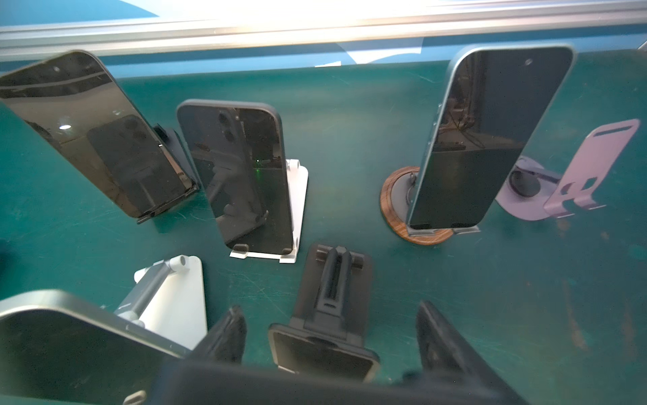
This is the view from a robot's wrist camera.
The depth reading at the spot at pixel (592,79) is 35.9 cm.
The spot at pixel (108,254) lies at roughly 25.9 cm from the camera.
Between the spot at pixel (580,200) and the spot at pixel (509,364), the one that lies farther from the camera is the spot at pixel (580,200).
